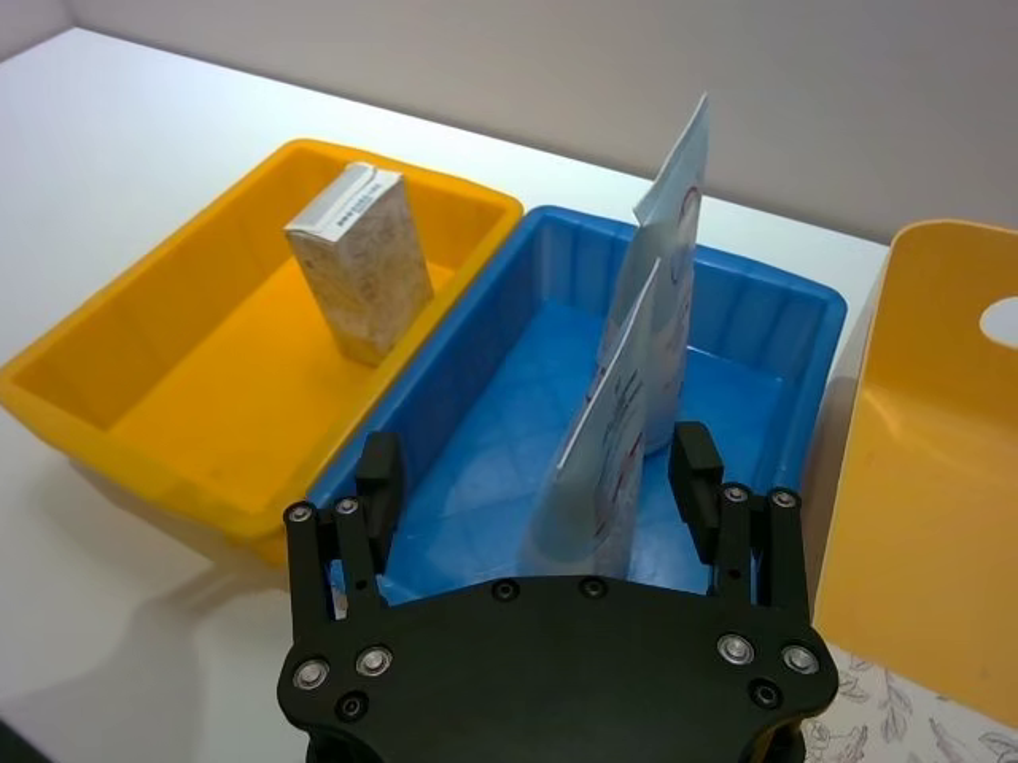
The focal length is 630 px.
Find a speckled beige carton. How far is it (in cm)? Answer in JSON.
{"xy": [363, 263], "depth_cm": 30.9}
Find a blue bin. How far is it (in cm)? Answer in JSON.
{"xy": [477, 429], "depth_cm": 35.5}
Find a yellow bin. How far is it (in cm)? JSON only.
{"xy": [159, 398], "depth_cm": 37.7}
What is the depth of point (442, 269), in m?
0.427
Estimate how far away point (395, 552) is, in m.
0.316
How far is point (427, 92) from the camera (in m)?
0.527
